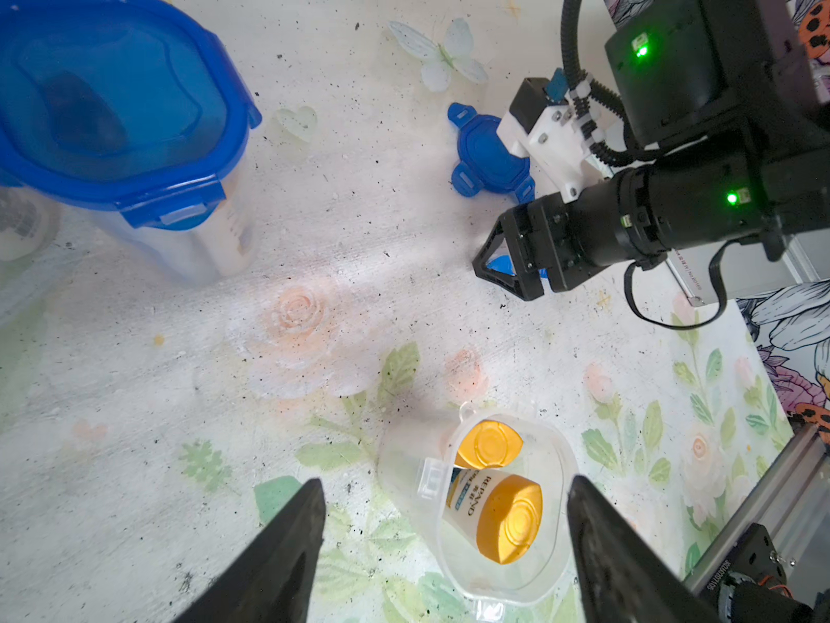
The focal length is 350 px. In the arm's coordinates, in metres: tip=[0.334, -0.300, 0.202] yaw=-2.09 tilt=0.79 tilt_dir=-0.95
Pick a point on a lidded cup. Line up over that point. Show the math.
Lidded cup: pixel (102, 109)
Spot straight below the gripper: (352, 430)
Error right in the image ≈ -0.115 m
Error up in the image ≈ 0.120 m
Image right, in the arm's axes = (cos(yaw), sin(yaw)) = (cos(-2.09), sin(-2.09)) = (-0.496, -0.868)
Image up, in the arm's axes = (-sin(yaw), cos(yaw)) = (0.868, -0.496)
Move = error right × image right + error up × image up = -0.115 × (-0.496, -0.868) + 0.120 × (0.868, -0.496) = (0.161, 0.040) m
Target = tip + move = (0.334, -0.300) + (0.161, 0.040) = (0.495, -0.260) m
Distance to move = √(0.161² + 0.040²) = 0.166 m
Already lined up (within 0.02 m)? 0.166 ≥ 0.02, so no
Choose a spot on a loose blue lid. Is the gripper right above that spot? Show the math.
Loose blue lid: pixel (489, 157)
Spot straight below the gripper: (352, 430)
Error right in the image ≈ 0.128 m
Error up in the image ≈ 0.258 m
Image right, in the arm's axes = (cos(yaw), sin(yaw)) = (cos(-2.09), sin(-2.09)) = (-0.496, -0.868)
Image up, in the arm's axes = (-sin(yaw), cos(yaw)) = (0.868, -0.496)
Move = error right × image right + error up × image up = 0.128 × (-0.496, -0.868) + 0.258 × (0.868, -0.496) = (0.160, -0.239) m
Target = tip + move = (0.334, -0.300) + (0.160, -0.239) = (0.494, -0.539) m
Distance to move = √(0.160² + (-0.239)²) = 0.288 m
Lined up (within 0.02 m)? 0.288 ≥ 0.02, so no
